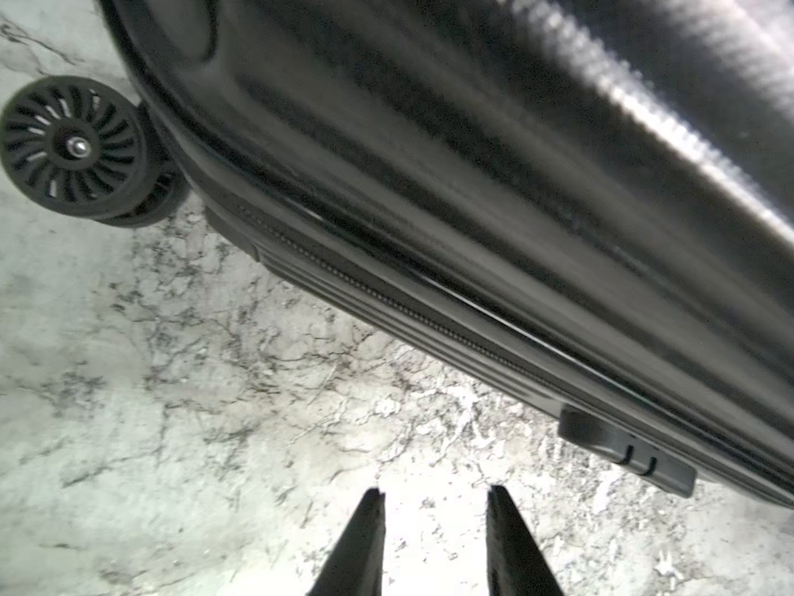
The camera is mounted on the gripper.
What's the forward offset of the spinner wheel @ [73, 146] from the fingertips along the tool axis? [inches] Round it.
4 in ahead.
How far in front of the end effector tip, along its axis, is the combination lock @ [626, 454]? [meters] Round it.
0.06 m along the approach axis.
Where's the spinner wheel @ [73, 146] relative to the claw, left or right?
My answer: left.
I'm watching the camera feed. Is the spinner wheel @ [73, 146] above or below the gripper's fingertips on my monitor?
In the image, the spinner wheel @ [73, 146] is above the gripper's fingertips.
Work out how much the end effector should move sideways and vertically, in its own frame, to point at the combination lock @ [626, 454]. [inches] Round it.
Shift 3 in right and 2 in down.
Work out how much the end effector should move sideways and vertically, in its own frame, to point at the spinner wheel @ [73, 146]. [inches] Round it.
Move the gripper 5 in left and 3 in up.
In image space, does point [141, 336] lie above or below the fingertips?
In the shot, point [141, 336] is above the fingertips.
